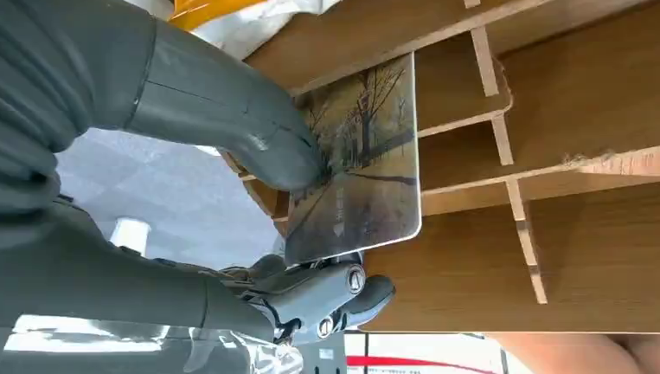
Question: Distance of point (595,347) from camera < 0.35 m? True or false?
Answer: False

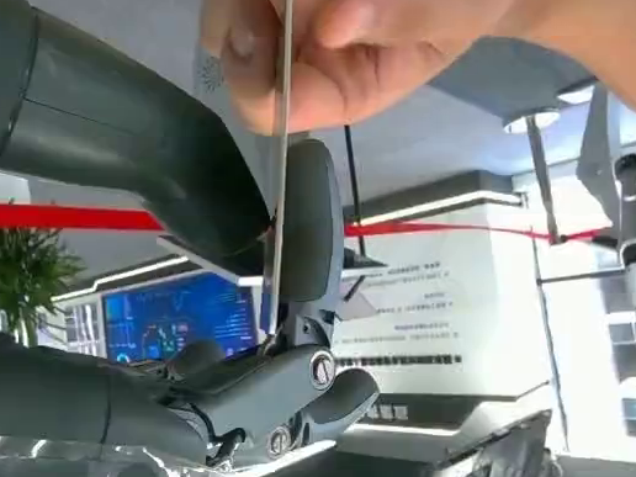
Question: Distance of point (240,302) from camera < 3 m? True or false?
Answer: False

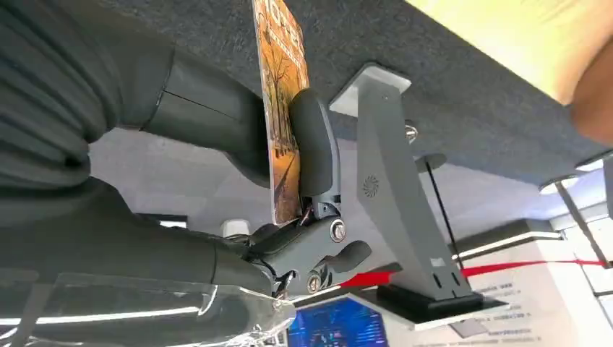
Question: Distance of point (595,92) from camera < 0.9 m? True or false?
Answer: True

